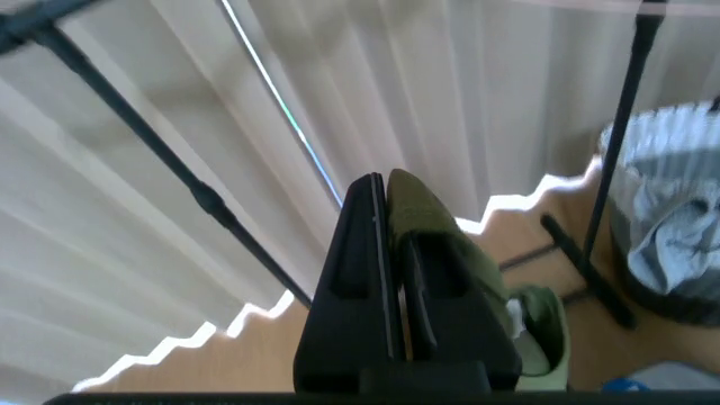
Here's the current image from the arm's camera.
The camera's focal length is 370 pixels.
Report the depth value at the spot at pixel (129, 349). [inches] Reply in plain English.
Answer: Relative to the camera, the spot at pixel (129, 349) sits at a depth of 53.5 inches.
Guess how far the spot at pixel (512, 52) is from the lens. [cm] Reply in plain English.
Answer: The z-distance from the camera to the spot at pixel (512, 52) is 84.1 centimetres.
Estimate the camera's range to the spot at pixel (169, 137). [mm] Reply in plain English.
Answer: In this image, the depth of the spot at pixel (169, 137) is roughly 759 millimetres.
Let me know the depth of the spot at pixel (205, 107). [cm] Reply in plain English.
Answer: The range from the camera to the spot at pixel (205, 107) is 76.9 centimetres.
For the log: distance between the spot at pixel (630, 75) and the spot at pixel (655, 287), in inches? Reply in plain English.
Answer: distance from the spot at pixel (630, 75) to the spot at pixel (655, 287) is roughly 16.9 inches
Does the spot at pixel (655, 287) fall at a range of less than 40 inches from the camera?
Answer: Yes
